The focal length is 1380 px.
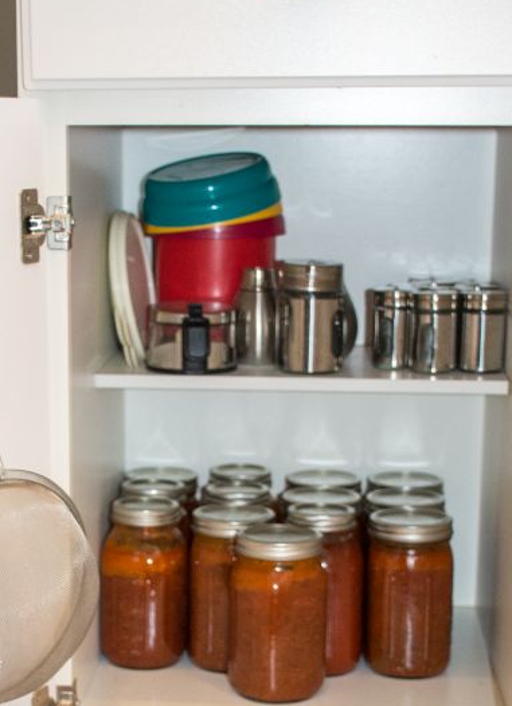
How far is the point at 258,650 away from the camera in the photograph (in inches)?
59.5

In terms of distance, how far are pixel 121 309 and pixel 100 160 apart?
6.6 inches

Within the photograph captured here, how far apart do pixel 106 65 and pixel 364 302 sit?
2.09 feet

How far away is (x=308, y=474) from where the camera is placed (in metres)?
1.77

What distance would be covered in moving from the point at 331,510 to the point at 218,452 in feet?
0.95

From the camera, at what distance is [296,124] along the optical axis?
127 cm

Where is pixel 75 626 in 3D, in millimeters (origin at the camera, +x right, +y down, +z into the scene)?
(-163, 247, 1231)

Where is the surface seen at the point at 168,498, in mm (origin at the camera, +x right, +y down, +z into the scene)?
(-104, 174, 1642)

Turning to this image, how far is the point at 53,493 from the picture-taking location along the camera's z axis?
119 centimetres

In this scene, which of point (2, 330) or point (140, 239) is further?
point (140, 239)

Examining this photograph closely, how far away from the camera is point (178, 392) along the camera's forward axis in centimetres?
184

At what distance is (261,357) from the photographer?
1.60 meters

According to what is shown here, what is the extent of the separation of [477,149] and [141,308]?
475 millimetres

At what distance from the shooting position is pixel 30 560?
3.78ft

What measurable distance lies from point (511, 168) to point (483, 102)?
14.7 inches

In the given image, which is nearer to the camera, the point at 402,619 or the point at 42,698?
the point at 42,698

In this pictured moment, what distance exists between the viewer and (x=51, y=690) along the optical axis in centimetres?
132

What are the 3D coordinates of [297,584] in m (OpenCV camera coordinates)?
(0.05, 0.25, 1.49)

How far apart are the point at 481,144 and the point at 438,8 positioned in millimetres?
575

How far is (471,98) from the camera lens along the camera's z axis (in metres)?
1.26
